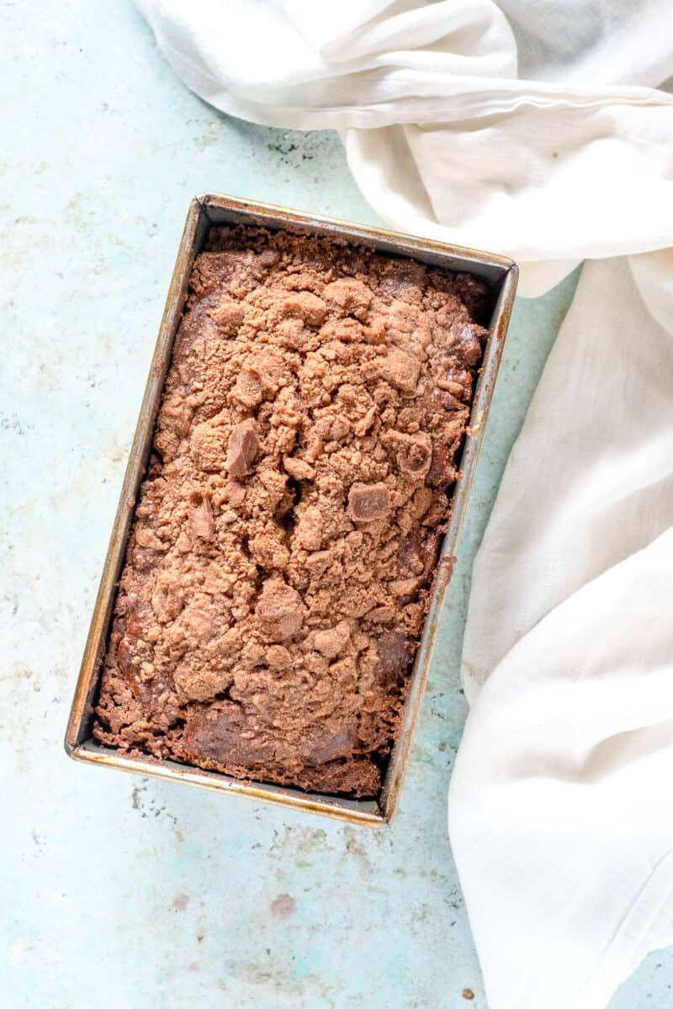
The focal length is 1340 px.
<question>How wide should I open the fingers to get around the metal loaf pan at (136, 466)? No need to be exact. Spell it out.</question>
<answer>five inches</answer>
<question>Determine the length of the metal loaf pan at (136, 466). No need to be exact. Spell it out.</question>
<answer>nine inches</answer>
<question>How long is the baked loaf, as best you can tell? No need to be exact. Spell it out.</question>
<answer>nine inches</answer>
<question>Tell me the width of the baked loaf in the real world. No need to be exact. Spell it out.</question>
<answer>five inches</answer>
